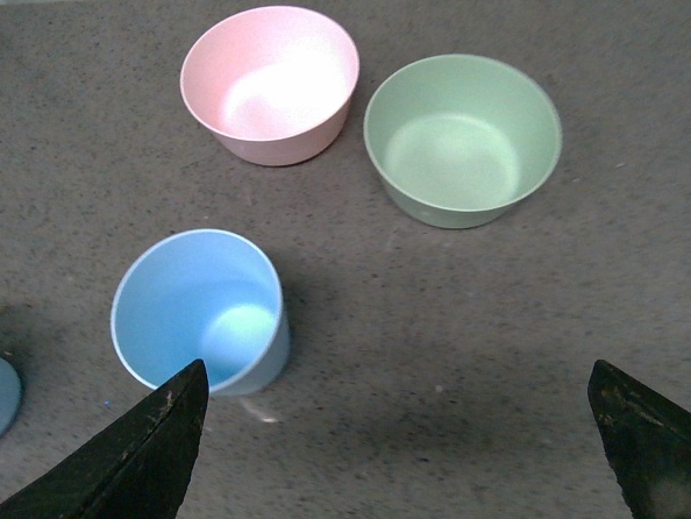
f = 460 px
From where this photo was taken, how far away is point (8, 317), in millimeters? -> The depth is 293 millimeters.
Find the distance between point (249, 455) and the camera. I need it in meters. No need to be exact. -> It's about 0.25 meters away.
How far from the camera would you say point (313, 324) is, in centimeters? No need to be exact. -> Maybe 28 centimeters.
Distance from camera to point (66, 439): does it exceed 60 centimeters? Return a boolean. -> false
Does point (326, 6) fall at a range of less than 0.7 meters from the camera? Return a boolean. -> true
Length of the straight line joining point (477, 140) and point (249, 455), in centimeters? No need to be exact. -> 25 centimeters
